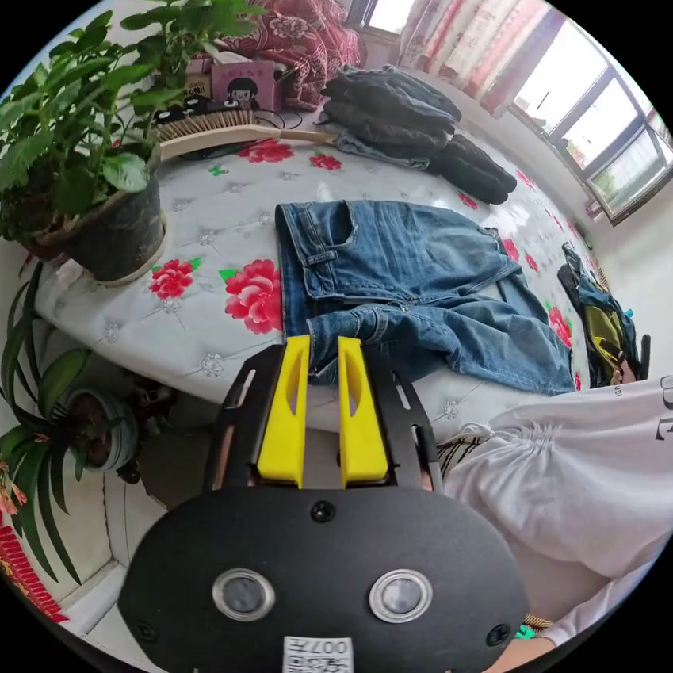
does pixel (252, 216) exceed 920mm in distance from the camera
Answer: No
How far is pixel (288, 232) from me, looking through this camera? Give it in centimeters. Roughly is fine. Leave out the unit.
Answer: 39
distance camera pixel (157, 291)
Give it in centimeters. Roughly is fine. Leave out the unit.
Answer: 30
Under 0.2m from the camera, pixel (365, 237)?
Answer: No
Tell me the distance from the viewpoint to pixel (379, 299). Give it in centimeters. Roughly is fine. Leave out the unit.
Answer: 37
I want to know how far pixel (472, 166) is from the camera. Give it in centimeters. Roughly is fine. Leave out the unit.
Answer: 57
